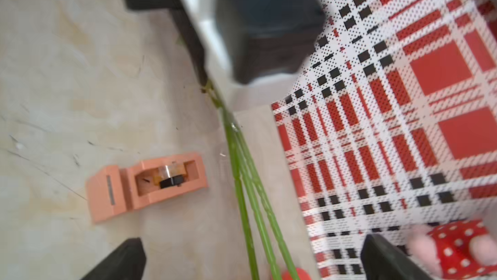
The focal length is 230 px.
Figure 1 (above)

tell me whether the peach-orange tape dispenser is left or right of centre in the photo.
left
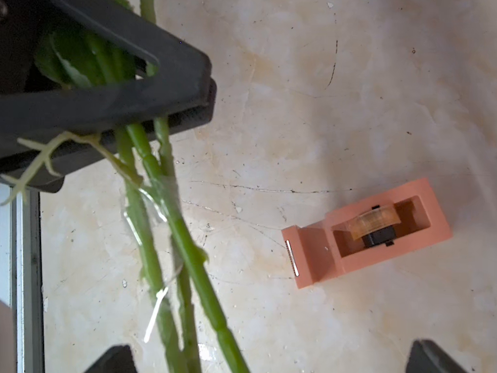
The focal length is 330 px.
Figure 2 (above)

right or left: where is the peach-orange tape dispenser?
right
